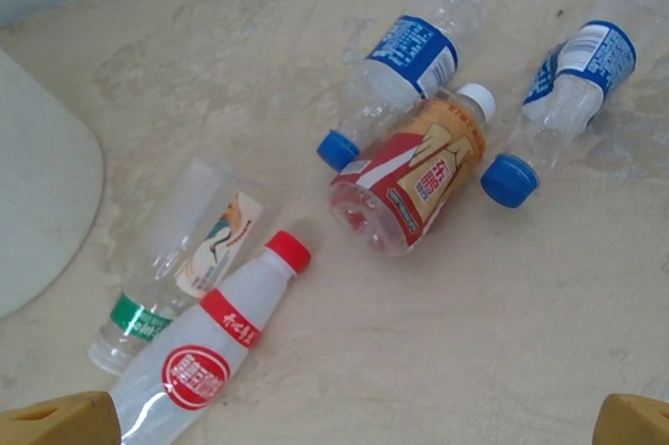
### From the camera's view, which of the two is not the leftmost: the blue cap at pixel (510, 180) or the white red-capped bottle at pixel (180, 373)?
the blue cap

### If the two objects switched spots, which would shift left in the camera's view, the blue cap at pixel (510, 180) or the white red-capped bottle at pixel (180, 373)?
the blue cap

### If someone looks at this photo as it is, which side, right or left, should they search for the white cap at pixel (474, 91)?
right

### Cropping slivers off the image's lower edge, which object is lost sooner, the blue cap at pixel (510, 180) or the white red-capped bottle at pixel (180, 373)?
the white red-capped bottle

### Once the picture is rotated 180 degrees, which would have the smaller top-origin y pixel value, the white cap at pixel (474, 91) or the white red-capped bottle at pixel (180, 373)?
the white red-capped bottle

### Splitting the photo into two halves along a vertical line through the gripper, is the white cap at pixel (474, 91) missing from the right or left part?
left

